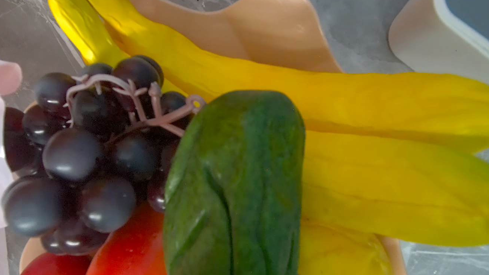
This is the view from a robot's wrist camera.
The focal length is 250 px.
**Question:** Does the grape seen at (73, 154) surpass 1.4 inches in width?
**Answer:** No.

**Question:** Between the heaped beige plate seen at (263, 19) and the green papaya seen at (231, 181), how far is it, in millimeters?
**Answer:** Approximately 109 millimeters.

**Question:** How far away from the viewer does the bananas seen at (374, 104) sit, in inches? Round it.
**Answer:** Approximately 4 inches.

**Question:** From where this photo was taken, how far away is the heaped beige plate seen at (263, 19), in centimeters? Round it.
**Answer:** Approximately 15 centimeters.

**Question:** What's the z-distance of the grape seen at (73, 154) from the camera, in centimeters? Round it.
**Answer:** Approximately 8 centimeters.

